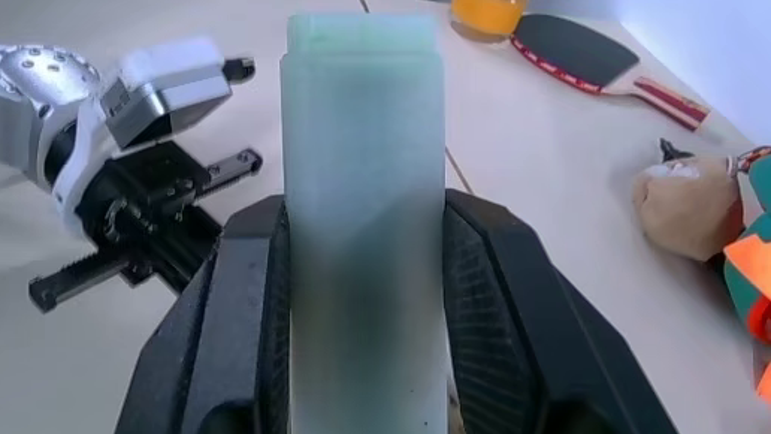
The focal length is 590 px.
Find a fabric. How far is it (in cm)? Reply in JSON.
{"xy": [688, 201], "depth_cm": 44.0}
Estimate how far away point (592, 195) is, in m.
0.486
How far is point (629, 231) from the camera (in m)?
0.459
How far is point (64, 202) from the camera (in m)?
0.258
